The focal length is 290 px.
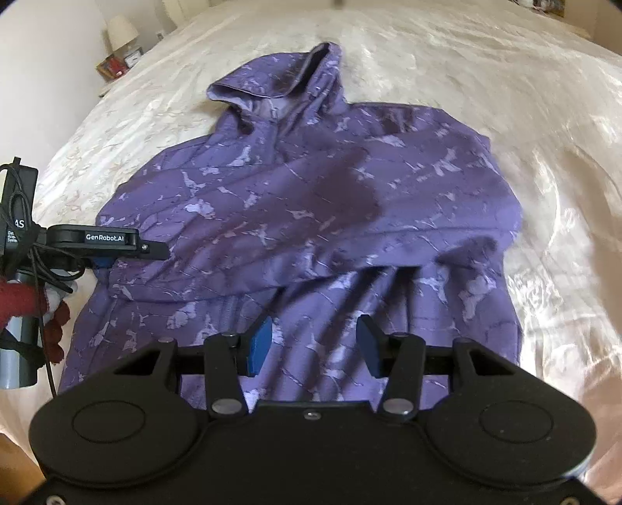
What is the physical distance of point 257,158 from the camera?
32.6cm

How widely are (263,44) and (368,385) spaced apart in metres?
0.783

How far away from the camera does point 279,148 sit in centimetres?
32.4

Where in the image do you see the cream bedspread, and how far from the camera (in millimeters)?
(485,70), 329 millimeters

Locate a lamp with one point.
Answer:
(122, 33)

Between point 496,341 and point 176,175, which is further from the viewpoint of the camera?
point 176,175

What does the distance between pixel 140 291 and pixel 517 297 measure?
32.5cm

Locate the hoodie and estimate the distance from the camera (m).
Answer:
(311, 202), 0.258 m

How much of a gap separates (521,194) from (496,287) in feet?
0.377

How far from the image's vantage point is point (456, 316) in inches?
6.83

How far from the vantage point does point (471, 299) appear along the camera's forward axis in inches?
6.90

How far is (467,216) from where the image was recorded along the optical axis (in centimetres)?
19.1

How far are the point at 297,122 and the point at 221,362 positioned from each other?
32.6 centimetres

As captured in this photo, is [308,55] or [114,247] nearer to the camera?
[114,247]

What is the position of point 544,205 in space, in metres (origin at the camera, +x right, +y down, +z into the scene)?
(0.210, -0.052, 0.204)

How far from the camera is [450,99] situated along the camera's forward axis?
1.022ft

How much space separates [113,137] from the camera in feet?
1.639

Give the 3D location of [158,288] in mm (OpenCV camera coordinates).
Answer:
(-145, 24, 239)

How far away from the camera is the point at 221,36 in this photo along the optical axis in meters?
0.754

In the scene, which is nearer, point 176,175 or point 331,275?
point 331,275
